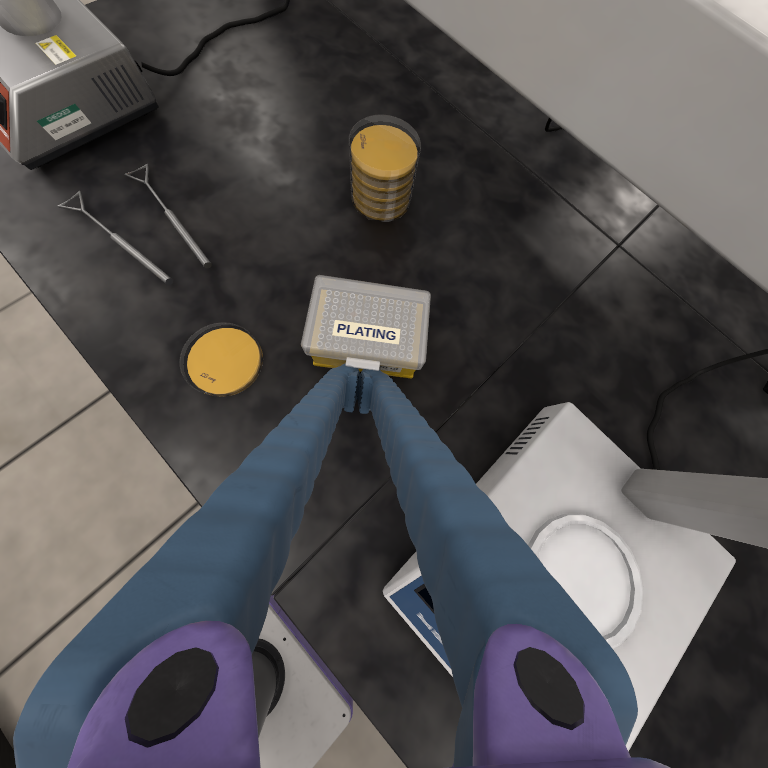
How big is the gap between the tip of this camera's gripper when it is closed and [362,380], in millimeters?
22

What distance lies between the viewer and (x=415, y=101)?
461mm

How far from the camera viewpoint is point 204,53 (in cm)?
44.9

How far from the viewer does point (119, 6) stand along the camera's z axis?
1.503ft

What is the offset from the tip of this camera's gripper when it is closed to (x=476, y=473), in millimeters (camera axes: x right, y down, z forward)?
(140, 105, 27)

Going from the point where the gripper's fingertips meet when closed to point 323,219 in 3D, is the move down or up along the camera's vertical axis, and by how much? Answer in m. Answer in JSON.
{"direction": "up", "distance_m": 0.242}

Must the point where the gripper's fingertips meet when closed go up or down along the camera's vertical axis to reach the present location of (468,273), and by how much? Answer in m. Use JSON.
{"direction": "up", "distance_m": 0.163}

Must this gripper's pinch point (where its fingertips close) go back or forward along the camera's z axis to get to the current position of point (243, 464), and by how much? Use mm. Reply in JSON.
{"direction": "back", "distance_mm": 206}

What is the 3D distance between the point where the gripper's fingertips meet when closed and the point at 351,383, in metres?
0.036

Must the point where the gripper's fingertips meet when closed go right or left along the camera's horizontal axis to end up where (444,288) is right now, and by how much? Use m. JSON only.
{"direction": "right", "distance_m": 0.114}

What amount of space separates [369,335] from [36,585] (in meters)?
1.579

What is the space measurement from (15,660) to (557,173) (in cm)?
203.1

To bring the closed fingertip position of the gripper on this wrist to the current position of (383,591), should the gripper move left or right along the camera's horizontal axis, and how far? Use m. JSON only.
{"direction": "right", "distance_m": 0.028}

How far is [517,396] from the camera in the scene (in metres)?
0.355

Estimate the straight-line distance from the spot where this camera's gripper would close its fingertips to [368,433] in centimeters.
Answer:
6.4

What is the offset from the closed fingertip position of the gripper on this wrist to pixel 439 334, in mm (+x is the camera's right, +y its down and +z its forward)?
(103, -70, 65)

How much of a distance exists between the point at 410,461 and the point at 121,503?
4.675 feet

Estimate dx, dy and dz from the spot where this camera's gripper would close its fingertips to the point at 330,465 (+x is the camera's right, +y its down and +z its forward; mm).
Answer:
(-34, 92, 16)

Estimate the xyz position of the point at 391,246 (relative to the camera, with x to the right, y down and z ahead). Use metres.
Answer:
(0.011, -0.199, 0.392)

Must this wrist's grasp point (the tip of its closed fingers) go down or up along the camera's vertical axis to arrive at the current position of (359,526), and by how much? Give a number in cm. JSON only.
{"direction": "down", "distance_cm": 15.7}
